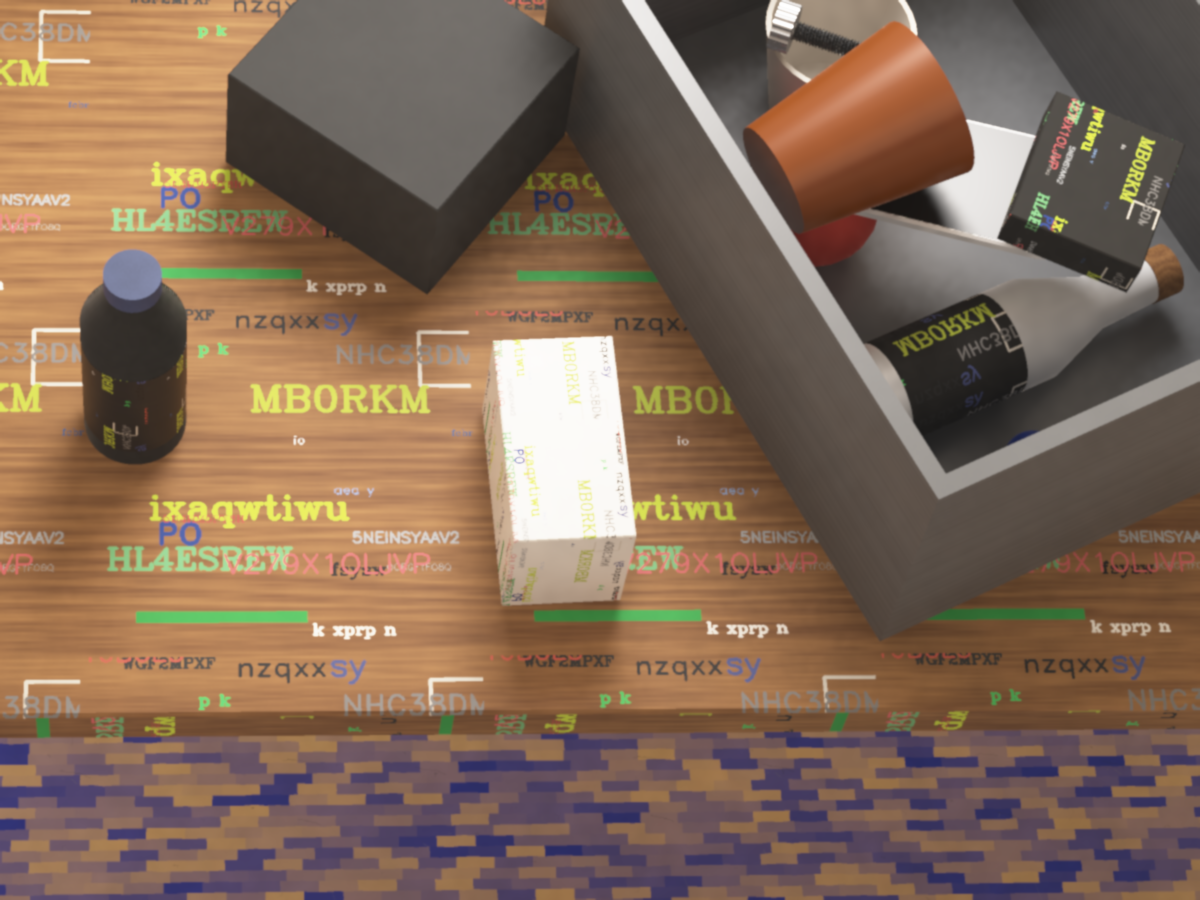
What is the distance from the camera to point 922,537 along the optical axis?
5.995ft

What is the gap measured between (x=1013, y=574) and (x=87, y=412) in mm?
512

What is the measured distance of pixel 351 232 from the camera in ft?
6.589

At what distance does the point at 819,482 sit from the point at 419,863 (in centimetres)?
91.7

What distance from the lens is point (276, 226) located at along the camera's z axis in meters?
2.021

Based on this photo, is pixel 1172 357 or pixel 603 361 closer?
pixel 603 361

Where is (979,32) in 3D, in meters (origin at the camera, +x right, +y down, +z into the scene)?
(0.227, -0.250, 2.132)

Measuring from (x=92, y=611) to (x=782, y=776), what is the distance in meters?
1.026

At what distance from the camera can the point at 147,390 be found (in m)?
1.870

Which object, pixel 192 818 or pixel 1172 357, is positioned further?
pixel 192 818

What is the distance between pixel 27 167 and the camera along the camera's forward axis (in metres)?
2.022

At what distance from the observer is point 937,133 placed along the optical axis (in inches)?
73.69

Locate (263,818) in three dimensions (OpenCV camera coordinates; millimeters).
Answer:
(-260, 285, 2757)

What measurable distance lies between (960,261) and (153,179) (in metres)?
0.465

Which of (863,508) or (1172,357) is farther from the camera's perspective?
(1172,357)

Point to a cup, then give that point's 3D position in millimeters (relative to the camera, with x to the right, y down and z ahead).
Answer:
[861, 133], at (137, -166, 1866)

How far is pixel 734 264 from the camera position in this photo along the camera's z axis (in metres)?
1.914

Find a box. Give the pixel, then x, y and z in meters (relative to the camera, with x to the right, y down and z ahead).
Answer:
[1091, 192], at (0.264, -0.138, 1.916)

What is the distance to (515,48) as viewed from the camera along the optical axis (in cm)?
198.5
